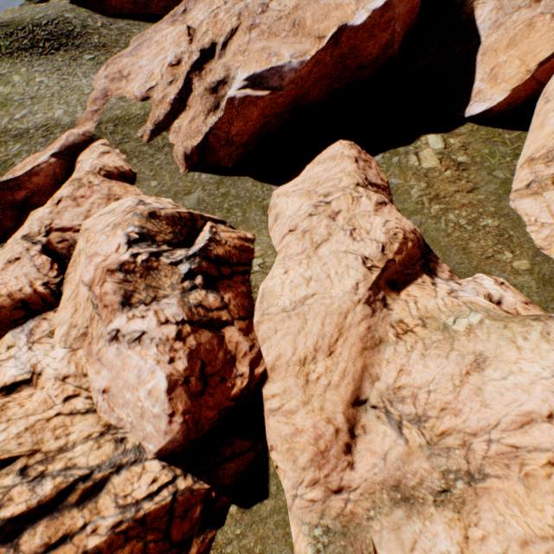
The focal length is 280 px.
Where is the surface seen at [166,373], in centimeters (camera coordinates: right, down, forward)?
(-497, 434, 1247)

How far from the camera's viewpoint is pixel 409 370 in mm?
13906

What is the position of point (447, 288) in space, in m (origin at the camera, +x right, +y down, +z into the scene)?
(9.88, 0.68, 16.00)

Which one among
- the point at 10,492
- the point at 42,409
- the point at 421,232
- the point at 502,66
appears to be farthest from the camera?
the point at 502,66

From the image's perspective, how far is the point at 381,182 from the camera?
22422mm

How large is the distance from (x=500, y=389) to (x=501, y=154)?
21712 mm

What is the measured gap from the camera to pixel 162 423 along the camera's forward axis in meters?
12.1

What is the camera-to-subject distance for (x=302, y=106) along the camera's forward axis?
27766 mm

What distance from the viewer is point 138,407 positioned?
13391 mm

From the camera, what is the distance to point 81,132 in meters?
29.5

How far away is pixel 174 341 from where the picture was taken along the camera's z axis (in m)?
13.8

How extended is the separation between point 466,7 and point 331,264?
117ft

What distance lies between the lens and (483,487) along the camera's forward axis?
10.6 metres

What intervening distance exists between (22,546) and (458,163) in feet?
112

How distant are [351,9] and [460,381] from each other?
102 ft

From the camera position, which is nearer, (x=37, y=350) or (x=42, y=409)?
(x=42, y=409)

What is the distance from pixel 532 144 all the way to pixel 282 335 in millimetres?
24162

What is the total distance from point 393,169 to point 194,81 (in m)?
22.8

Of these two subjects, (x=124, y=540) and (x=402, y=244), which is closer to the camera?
(x=124, y=540)

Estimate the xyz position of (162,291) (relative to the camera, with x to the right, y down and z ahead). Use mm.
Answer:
(-6259, 779, 15117)

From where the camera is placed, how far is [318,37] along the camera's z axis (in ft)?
79.0

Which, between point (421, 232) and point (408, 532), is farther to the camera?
point (421, 232)

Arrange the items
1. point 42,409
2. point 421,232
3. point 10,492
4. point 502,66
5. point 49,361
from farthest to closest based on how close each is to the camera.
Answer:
point 502,66, point 421,232, point 49,361, point 42,409, point 10,492
